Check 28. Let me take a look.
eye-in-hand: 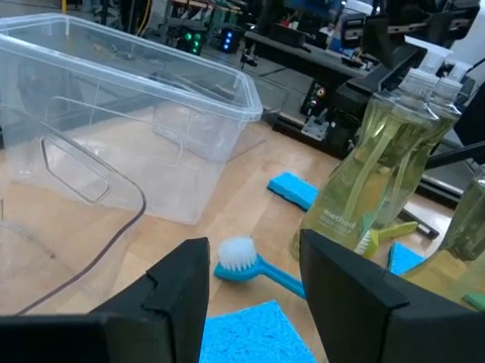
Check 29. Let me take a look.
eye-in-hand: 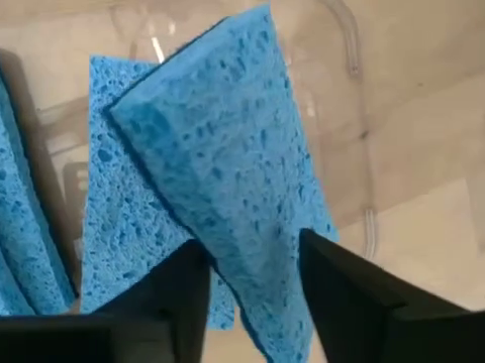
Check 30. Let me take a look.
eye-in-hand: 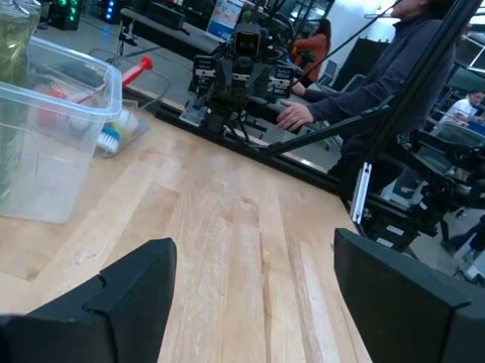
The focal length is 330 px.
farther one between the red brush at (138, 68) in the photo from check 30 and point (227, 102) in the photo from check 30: point (227, 102) in the photo from check 30
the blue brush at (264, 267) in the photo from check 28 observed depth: 305 mm
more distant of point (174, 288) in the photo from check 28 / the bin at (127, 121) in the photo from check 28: the bin at (127, 121) in the photo from check 28
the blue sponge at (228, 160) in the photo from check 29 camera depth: 91 mm
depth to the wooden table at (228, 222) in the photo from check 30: 506 mm
